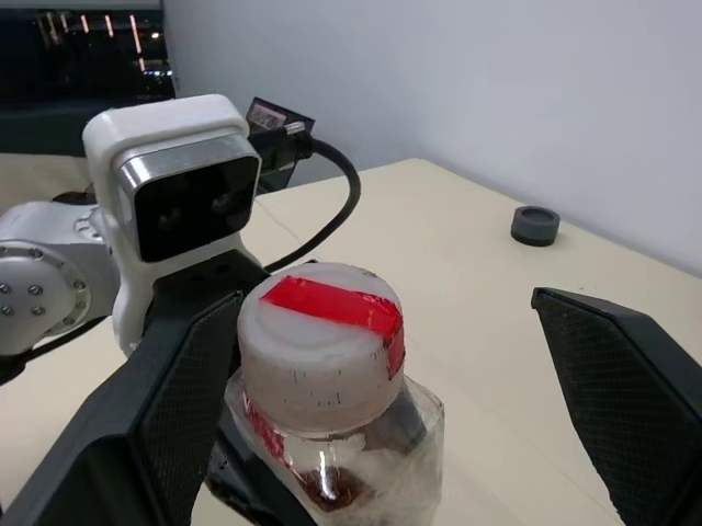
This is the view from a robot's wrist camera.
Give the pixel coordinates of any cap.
(318, 339)
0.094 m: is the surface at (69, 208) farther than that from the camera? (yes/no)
Yes.
